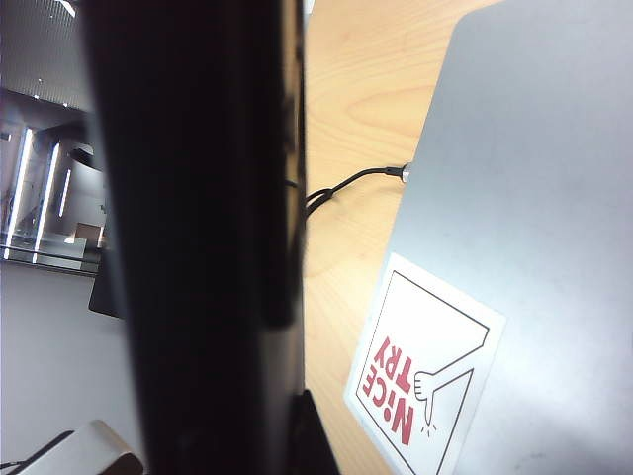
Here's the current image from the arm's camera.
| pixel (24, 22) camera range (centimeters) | 375.4 |
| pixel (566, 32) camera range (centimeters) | 17.1 |
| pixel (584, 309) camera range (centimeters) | 14.4 |
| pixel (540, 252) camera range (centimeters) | 16.3 |
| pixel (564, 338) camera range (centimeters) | 14.8 |
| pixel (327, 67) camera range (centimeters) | 47.8 |
